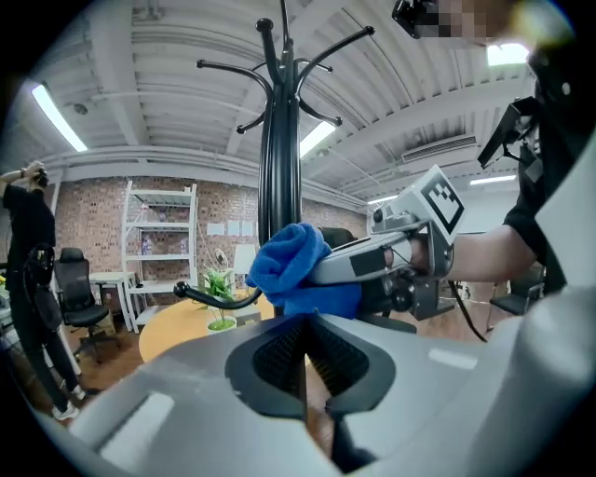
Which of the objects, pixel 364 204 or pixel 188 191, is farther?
pixel 364 204

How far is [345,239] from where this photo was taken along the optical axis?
3.472 feet

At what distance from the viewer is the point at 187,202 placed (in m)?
1.86

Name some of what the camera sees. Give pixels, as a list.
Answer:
- cloth (291,265)

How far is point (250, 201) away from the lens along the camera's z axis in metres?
2.70

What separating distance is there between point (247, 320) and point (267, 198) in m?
0.58

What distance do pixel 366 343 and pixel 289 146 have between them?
0.721 feet

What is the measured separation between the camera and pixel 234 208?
250.1 centimetres

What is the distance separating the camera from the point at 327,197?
3.95 metres

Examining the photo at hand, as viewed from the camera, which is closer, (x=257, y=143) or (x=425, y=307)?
(x=425, y=307)

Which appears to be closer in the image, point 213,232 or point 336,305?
point 336,305

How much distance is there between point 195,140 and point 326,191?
3.08m

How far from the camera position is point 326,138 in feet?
6.88

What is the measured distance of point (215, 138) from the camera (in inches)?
72.13

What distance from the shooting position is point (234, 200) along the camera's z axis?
8.198 feet

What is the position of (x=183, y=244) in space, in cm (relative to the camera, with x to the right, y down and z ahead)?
(-164.9, 0.6, 158.5)

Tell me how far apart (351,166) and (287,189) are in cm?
341.4

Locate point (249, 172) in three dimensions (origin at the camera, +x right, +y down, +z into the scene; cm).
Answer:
(-105.4, -137.1, 242.4)
